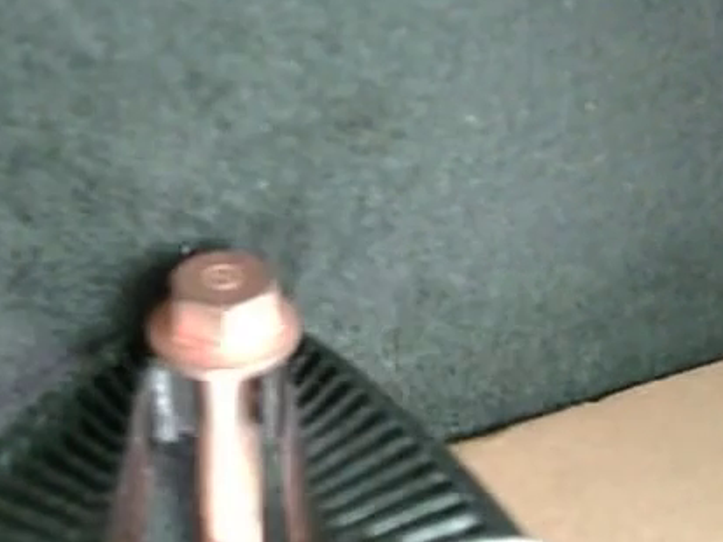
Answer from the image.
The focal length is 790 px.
* **the copper hex-head bolt @ x=226, y=324 observed depth (inches):** 3.8
* **camera range to pixel x=163, y=348 (inches):** 3.9
* **camera-to-pixel x=81, y=184 distance (inches):** 3.5
* **measured distance pixel x=163, y=348 to pixel x=37, y=231 (inches):** 0.9
* **pixel x=72, y=289 camera distance (inches):** 3.7
* **depth to pixel x=88, y=83 (inches):** 3.4
* **the copper hex-head bolt @ x=226, y=324 to pixel x=88, y=83 dist (inches):** 1.3
